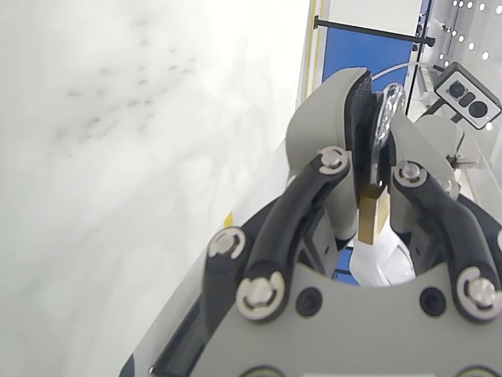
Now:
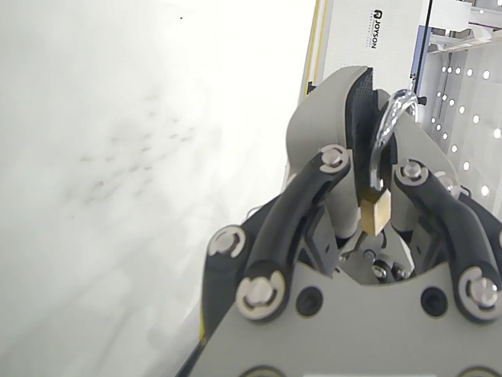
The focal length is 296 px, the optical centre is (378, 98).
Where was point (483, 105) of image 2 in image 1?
[493, 41]
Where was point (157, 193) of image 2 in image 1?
[161, 129]
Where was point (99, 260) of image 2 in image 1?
[106, 198]
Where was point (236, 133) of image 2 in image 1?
[241, 67]
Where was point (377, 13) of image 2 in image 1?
out of view
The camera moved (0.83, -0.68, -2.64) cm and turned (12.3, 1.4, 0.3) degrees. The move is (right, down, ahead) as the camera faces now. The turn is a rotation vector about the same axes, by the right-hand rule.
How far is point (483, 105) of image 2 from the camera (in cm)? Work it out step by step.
In image 1: (493, 41)
Lens distortion: small
With the camera's turn undone = (493, 41) rotated by (-12.3, -1.4, -0.3) degrees = (483, 105)
Disparity in x = 483 - 483 = 0 px, too small to triangulate
Estimated depth: about 1073.1 cm
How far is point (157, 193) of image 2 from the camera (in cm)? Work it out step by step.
In image 1: (161, 129)
Lens distortion: too large to triangulate
Estimated depth: about 24.2 cm
